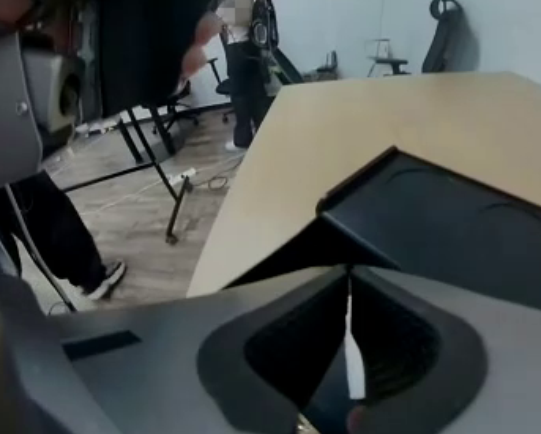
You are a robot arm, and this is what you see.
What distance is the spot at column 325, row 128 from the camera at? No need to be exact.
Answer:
53 centimetres
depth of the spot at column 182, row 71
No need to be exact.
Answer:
12 centimetres
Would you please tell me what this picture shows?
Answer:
A robot or hand-held gripper is seen up close beside a light wooden table with a black box-like object on it, in a room with people, chairs and a wood-look floor.
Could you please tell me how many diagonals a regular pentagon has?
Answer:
A regular pentagon has five diagonals.
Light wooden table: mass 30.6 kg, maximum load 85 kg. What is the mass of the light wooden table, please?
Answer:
30.6 kg
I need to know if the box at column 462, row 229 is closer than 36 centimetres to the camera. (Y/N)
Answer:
Y
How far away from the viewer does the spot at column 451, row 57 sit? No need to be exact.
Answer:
97 centimetres
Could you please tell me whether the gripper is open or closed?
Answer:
Closed, or nearly so.
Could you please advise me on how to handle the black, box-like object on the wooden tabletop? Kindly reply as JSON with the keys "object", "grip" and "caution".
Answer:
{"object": "black box-like object", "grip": "hold a firm edge or opposite sides and keep it level", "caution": "move slowly in case parts are loose or it is not empty"}
